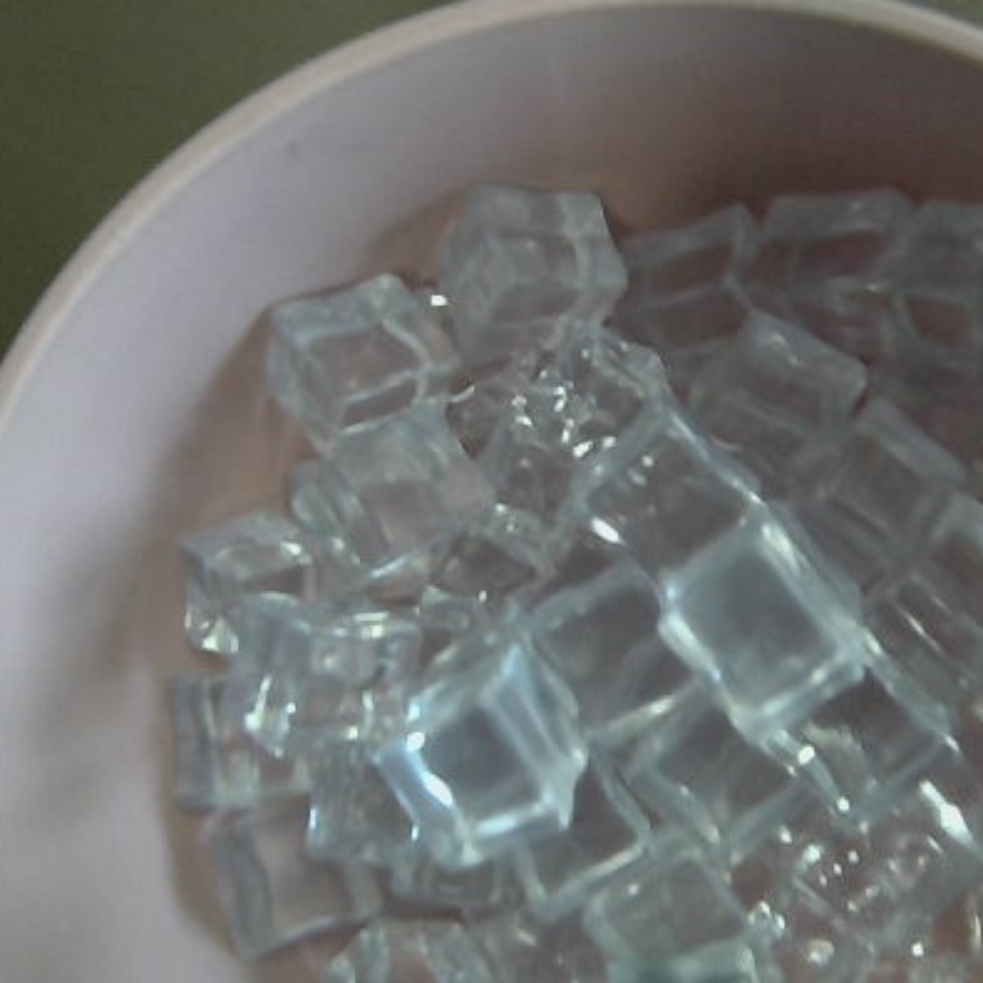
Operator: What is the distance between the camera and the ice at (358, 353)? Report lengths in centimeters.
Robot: 19 cm
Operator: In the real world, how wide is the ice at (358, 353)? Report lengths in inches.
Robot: 1 in
